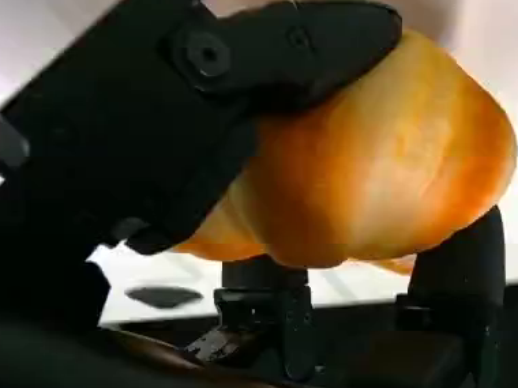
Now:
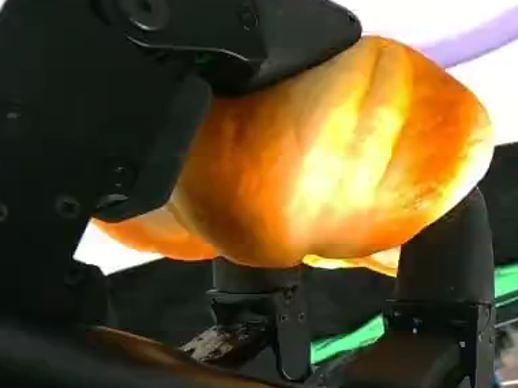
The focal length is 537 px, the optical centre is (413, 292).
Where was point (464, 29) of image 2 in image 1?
out of view
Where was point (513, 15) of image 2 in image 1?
out of view
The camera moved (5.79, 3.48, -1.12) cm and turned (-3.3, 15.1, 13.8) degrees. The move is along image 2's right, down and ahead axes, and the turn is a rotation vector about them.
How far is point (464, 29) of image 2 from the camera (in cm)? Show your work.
In image 1: out of view, so can't triangulate
Depth by eye: about 27.9 cm
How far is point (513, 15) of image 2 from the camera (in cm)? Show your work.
In image 1: out of view, so can't triangulate
Depth by eye: about 27.7 cm
